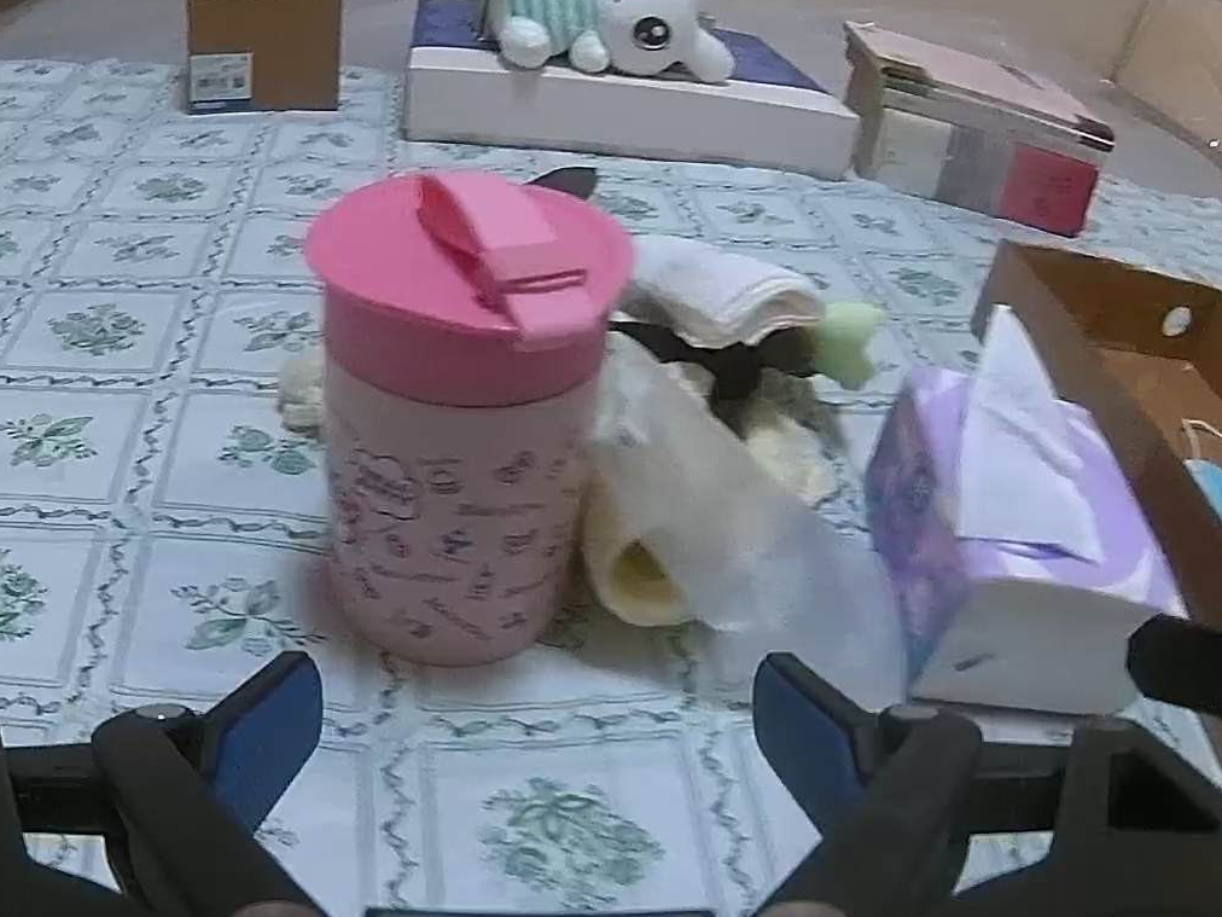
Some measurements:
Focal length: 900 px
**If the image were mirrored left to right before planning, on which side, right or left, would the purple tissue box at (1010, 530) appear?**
left

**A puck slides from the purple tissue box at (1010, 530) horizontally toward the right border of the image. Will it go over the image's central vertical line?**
no

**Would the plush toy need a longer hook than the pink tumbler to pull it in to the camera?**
yes

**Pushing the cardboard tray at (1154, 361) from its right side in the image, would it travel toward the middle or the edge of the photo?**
the middle

